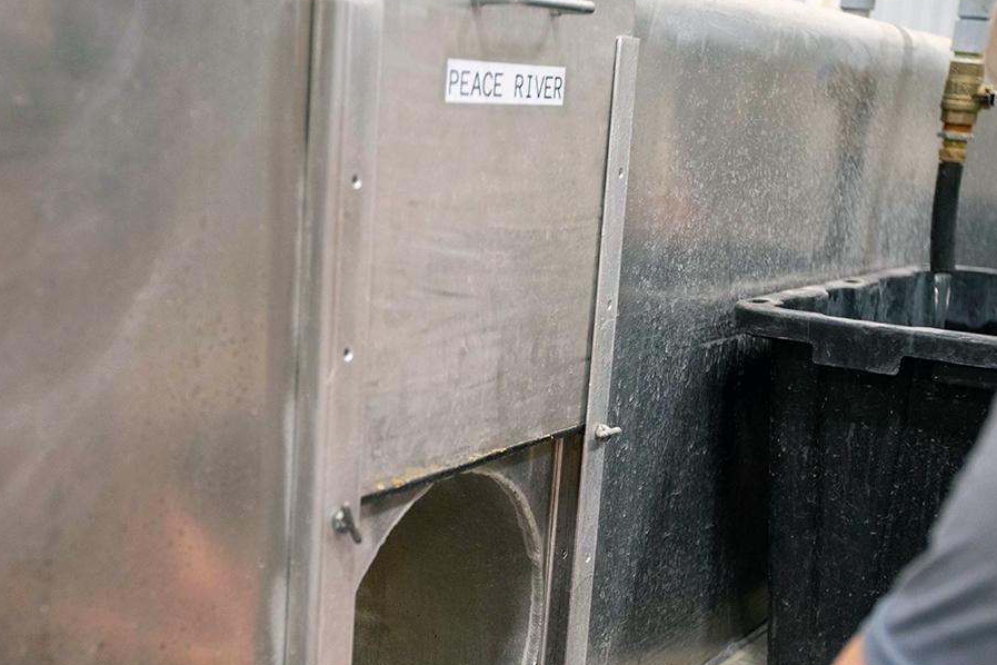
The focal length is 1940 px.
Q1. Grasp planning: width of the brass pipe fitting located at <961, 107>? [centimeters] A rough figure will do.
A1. To grasp the brass pipe fitting located at <961, 107>, the gripper must open about 6 cm.

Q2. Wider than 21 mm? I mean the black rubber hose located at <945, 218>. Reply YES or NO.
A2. YES

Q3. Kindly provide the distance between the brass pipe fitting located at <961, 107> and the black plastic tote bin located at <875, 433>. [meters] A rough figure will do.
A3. Measured in 3D, the distance from the brass pipe fitting located at <961, 107> to the black plastic tote bin located at <875, 433> is 0.59 m.

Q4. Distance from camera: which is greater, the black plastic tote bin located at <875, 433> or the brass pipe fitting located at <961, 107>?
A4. Of the pair the black plastic tote bin located at <875, 433> and the brass pipe fitting located at <961, 107>, the one farther out is the brass pipe fitting.

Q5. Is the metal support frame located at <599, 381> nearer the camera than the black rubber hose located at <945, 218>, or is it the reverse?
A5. Of the metal support frame located at <599, 381> and the black rubber hose located at <945, 218>, nearest the camera position is the metal support frame.

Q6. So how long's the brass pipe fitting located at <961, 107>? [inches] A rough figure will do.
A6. Taking its longest dimension, the brass pipe fitting located at <961, 107> measures about 5 in.

